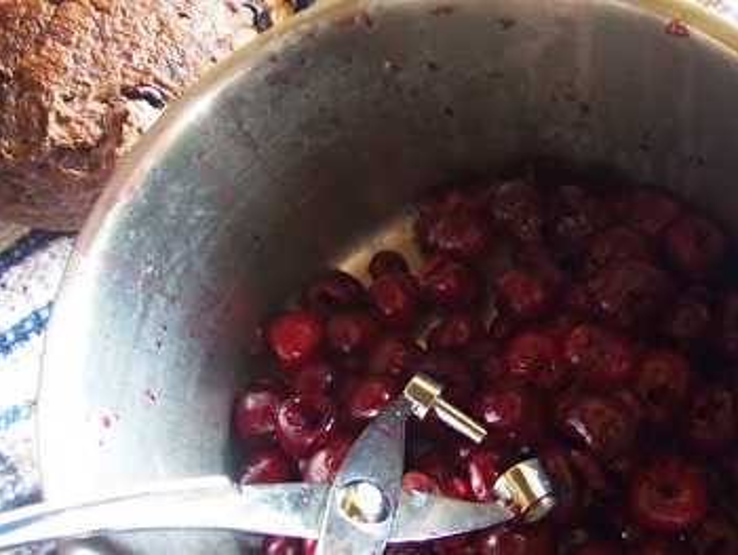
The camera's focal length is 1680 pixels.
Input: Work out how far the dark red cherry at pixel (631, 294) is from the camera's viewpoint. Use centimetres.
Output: 45 centimetres
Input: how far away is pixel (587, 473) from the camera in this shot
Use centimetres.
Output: 43 centimetres
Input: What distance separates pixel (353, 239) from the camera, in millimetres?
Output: 490 millimetres
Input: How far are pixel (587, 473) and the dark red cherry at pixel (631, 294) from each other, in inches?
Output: 2 inches
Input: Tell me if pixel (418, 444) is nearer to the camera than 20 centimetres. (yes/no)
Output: no
